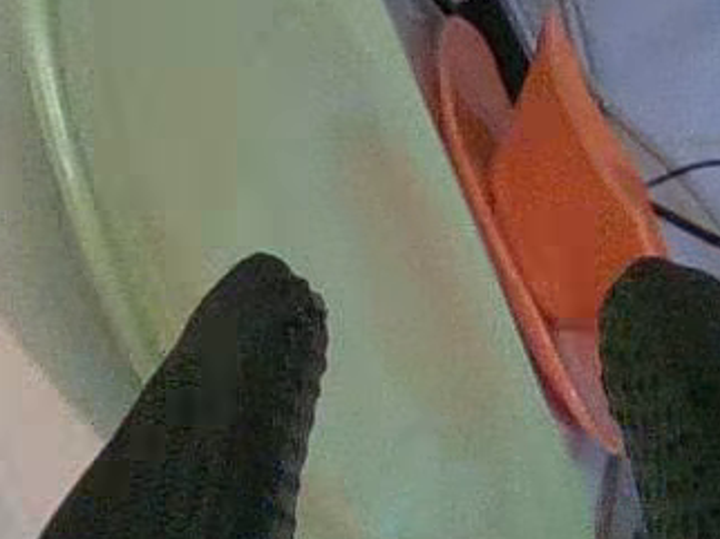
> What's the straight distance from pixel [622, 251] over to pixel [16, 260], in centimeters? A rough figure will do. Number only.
27
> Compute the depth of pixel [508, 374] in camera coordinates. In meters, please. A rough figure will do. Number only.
0.31
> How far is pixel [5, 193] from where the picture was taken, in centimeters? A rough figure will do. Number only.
14
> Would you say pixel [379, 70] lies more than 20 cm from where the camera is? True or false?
true
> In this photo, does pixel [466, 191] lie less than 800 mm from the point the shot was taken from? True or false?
true
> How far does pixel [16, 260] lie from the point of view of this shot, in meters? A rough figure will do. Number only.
0.14
